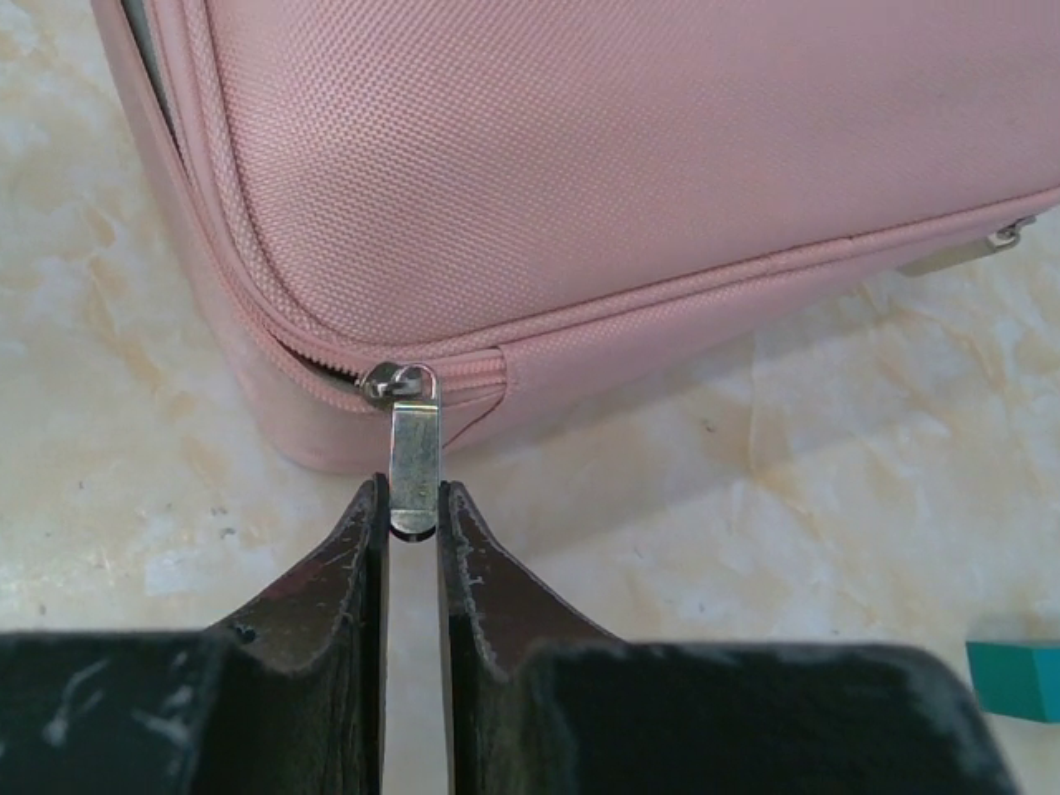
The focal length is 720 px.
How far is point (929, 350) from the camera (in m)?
0.298
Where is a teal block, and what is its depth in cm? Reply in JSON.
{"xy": [1052, 679], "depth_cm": 24.3}
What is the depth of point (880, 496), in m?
0.275
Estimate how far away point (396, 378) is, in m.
0.144
